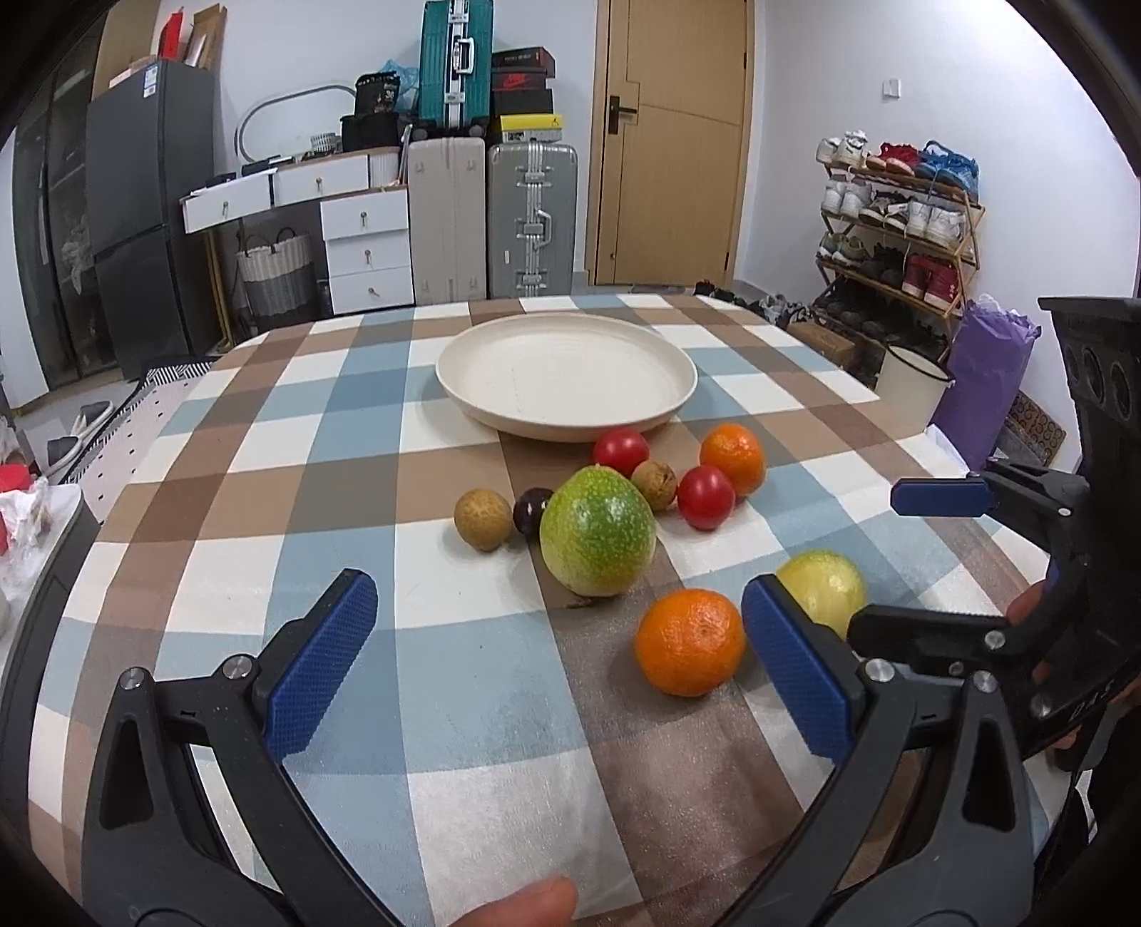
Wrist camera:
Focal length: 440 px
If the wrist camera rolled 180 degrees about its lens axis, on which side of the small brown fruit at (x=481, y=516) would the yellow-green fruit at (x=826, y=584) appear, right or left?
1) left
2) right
1)
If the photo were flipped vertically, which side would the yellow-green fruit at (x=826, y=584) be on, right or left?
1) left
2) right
2)
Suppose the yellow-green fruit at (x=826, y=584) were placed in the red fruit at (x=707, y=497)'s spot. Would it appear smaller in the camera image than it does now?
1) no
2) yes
2)
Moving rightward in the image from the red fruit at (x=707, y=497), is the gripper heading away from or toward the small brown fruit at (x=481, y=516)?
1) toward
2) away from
2)
